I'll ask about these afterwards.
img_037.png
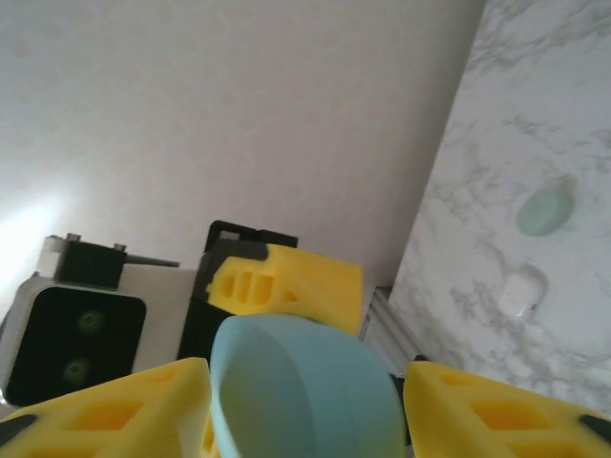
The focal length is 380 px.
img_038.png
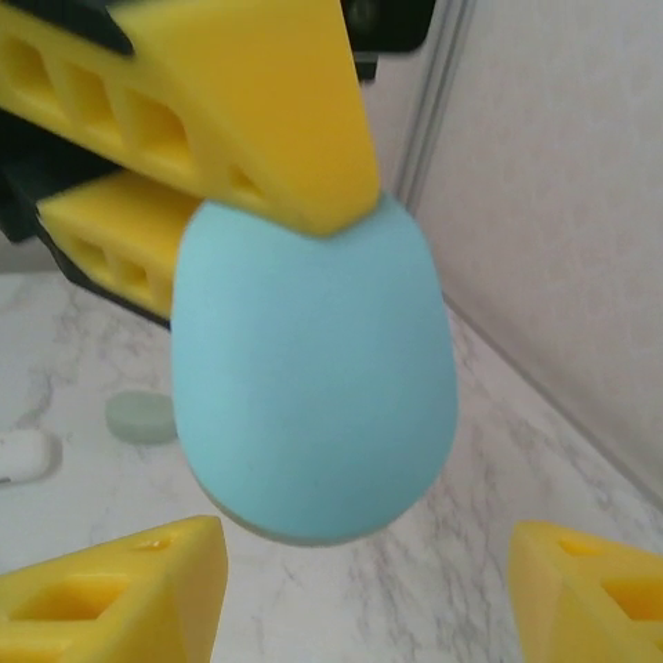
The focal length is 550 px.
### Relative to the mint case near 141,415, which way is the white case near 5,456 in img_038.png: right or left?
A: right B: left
B

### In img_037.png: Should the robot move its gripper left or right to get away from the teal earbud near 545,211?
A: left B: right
A

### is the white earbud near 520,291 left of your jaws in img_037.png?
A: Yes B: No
B

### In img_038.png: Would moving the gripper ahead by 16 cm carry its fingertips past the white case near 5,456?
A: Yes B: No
B

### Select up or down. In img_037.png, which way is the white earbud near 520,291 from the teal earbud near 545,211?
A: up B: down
B

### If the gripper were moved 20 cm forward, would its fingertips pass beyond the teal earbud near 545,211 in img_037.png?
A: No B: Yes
A

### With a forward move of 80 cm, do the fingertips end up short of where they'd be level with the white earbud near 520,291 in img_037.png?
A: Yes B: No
B

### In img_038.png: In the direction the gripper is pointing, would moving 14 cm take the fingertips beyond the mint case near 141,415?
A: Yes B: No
B

